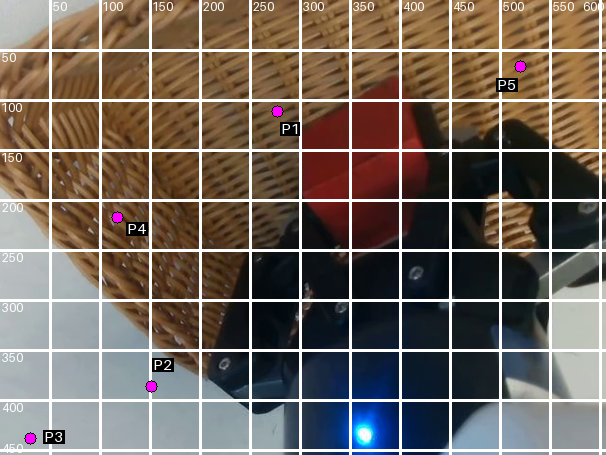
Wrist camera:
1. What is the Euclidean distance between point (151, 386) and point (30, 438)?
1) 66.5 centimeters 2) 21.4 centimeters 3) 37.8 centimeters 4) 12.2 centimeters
4
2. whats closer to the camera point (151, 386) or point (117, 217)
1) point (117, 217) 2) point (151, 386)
1
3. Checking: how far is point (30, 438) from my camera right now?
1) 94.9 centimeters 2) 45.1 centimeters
2
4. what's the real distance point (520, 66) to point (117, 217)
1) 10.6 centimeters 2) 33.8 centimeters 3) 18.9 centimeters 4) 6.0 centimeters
3
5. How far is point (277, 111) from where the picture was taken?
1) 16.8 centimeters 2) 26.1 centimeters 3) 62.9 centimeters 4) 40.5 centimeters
2
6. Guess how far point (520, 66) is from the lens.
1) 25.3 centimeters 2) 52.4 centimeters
1
